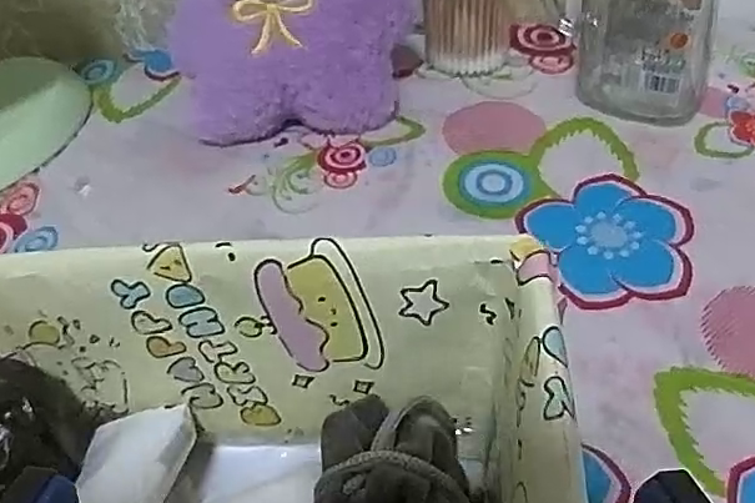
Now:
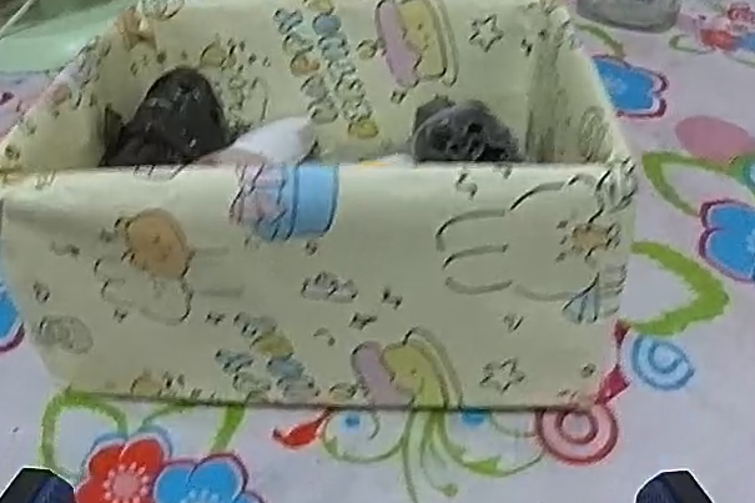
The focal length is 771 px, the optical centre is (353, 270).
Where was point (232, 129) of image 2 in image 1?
[90, 417]
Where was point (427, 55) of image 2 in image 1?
[337, 334]
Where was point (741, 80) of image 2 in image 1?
out of view
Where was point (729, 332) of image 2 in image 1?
out of view
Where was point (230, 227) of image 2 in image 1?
out of view
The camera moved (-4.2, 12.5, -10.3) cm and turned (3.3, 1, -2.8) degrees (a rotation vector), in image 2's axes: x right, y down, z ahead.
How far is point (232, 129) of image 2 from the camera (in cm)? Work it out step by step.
Same point in image 1: (90, 417)
Lens distortion: too large to triangulate
Depth by eye ≈ 35.3 cm
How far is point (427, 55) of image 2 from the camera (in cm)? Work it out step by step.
Same point in image 1: (337, 334)
Lens distortion: small
With the camera's turn undone = (337, 334) rotated by (-3.3, -1, 2.8) degrees = (319, 378)
Shift in y = 378 − 55 = 323 px
Pixels from centre = 378 − 270 = 108 px
Depth = (focal length × move down − pixels from centre × move ahead) / shift = (771 × 12.5 − 108 × (-10.3)) / 323 = (9637.5 − (-1112.4)) / 323 = 10749.9 / 323 = 33.3 cm
